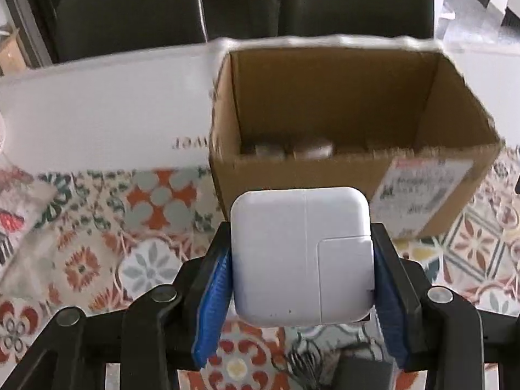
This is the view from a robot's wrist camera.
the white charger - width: 42 millimeters.
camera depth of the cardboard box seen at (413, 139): 431 millimeters.
